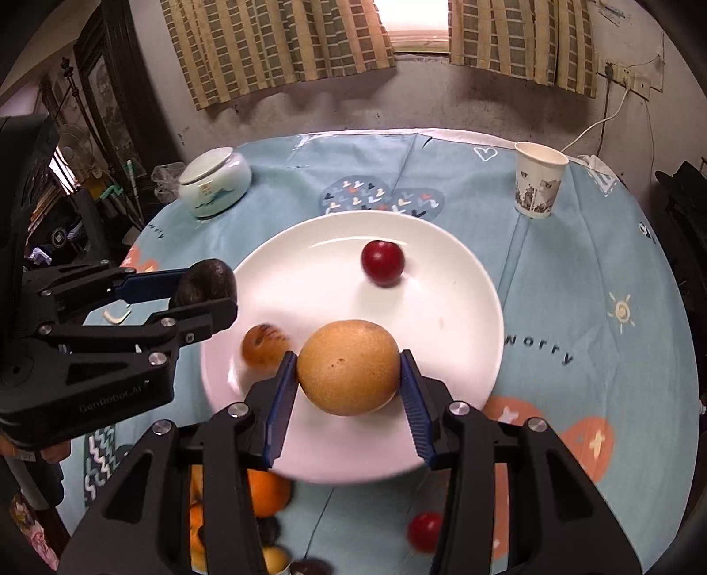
- Suppose the small brownish fruit located at <264, 345> and the round tan pear traded spots. Would the small brownish fruit located at <264, 345> then be farther from the camera than the round tan pear?
- no
- Suppose one were moved onto the camera's line of sight to the other, both keeping their distances. Which of the small brownish fruit located at <264, 345> or the round tan pear would be blocked?
- the small brownish fruit
- To slide the plate located at <464, 310> toward the centre of the photo, which side of it should I push, left or right?
- right
